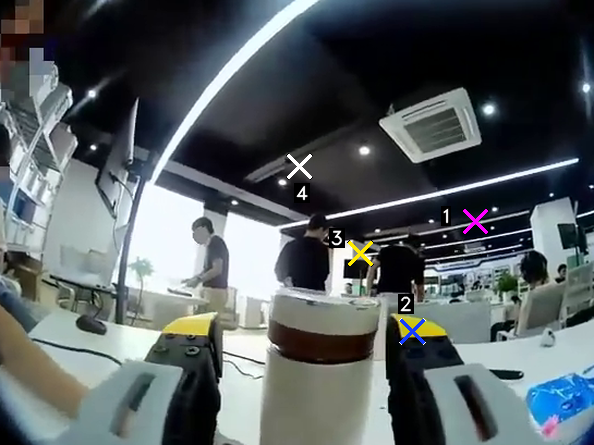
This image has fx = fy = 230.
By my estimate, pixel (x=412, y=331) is 8 centimeters from the camera.
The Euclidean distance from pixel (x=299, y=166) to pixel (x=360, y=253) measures 355 centimeters.
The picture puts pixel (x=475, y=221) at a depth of 438 centimeters.
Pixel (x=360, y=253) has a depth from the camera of 613 centimeters.
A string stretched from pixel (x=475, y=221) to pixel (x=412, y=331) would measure 608 centimeters.
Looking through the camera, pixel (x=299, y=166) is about 354 centimeters away.
